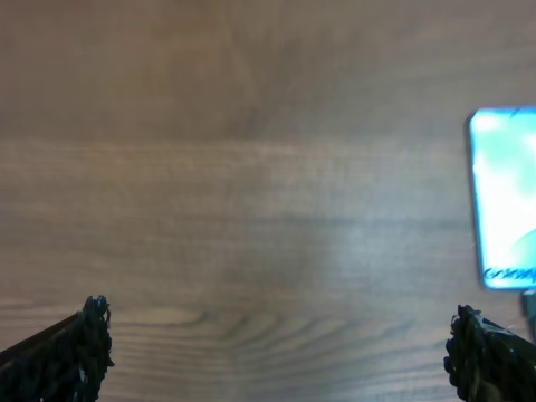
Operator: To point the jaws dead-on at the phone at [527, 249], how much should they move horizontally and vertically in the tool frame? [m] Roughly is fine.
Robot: Go 0.21 m right and 0.10 m down.
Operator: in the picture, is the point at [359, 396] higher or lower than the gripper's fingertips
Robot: The point at [359, 396] is lower in the picture.
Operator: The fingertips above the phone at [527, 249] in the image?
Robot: No.
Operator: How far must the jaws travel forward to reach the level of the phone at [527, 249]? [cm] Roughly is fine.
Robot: I'd say 18 cm.
